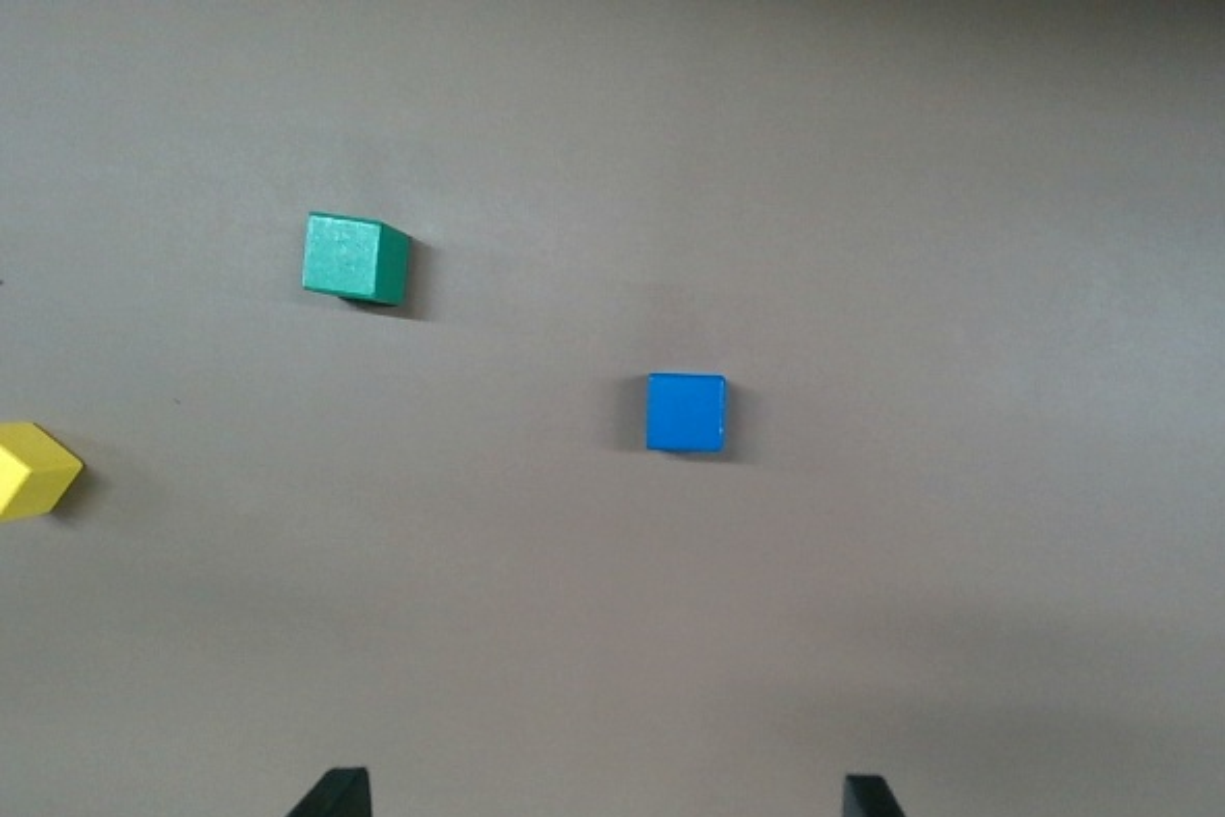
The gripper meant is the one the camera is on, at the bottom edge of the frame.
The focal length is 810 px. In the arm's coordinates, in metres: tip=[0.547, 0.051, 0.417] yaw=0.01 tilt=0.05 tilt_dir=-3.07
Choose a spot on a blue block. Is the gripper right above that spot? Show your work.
Blue block: at (689, 403)
Where the gripper would land: (675, 514)
Error right in the image ≈ 0.012 m
Error up in the image ≈ 0.079 m
Image right, in the arm's axes = (cos(yaw), sin(yaw)) = (cos(0.01), sin(0.01)) = (1.000, 0.010)
Image up, in the arm's axes = (-sin(yaw), cos(yaw)) = (-0.010, 1.000)
Move = error right × image right + error up × image up = 0.012 × (1.000, 0.010) + 0.079 × (-0.010, 1.000) = (0.011, 0.079) m
New position = tip + move = (0.547, 0.051) + (0.011, 0.079) = (0.558, 0.130) m
Distance to move = √(0.011² + 0.079²) = 0.080 m
Lined up (within 0.02 m)? 0.080 ≥ 0.02, so no
